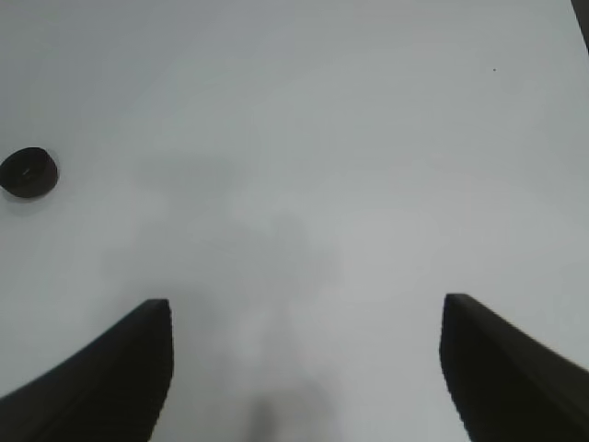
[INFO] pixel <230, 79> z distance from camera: 0.483 metres
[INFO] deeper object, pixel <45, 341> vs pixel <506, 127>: pixel <506, 127>
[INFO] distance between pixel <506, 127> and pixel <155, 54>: 0.369 metres
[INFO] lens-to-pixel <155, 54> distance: 0.507 metres
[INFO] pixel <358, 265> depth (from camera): 0.366 metres
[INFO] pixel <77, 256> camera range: 0.381 metres
